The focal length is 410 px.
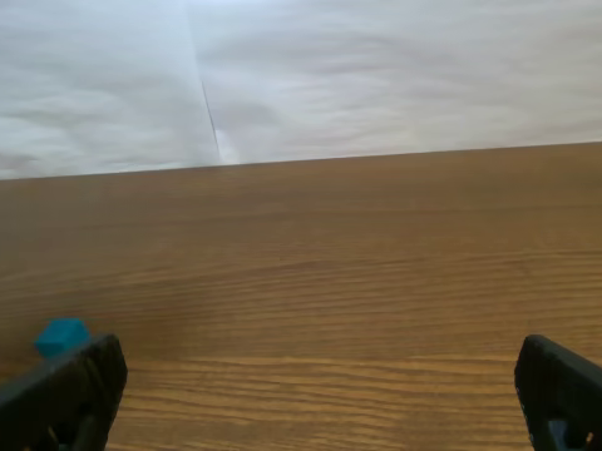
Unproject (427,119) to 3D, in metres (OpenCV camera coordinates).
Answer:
(0.184, -0.154, 0.592)

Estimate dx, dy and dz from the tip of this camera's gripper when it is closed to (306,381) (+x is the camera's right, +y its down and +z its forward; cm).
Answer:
(0.0, 8.3, 20.0)

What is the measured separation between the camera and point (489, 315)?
1.079 feet

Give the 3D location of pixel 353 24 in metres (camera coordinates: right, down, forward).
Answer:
(0.069, -0.263, 0.536)

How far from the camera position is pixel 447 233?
43.4 cm

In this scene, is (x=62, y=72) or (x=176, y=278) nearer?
(x=176, y=278)

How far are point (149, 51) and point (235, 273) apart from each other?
14.57 inches

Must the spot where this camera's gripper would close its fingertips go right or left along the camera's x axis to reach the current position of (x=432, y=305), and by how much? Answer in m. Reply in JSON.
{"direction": "right", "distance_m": 0.109}

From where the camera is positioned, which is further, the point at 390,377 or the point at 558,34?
the point at 558,34

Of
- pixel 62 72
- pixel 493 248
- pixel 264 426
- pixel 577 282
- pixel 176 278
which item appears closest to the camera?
pixel 264 426

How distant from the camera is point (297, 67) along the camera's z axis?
1.884 ft

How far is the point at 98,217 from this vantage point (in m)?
0.569

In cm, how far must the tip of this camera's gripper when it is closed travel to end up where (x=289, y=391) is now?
21.4

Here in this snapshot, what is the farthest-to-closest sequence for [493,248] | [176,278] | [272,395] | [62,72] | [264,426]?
[62,72]
[176,278]
[493,248]
[272,395]
[264,426]

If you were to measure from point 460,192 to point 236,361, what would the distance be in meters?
0.343

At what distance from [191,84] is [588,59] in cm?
54.3

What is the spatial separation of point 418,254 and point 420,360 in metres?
0.133

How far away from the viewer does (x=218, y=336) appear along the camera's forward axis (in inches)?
13.81

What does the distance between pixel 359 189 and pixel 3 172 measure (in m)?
0.630

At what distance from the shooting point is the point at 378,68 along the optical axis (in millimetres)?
561

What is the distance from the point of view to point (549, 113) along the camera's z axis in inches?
22.20

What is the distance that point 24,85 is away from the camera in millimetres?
643

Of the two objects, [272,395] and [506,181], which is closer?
[272,395]

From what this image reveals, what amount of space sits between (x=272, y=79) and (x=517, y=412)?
50.1 centimetres

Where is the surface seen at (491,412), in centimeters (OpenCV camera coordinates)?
(12.3, 12.1, 25.7)

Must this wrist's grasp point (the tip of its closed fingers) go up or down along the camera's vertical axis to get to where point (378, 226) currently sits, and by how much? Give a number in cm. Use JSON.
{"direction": "up", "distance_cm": 3.1}

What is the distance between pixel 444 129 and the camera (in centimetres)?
59.7
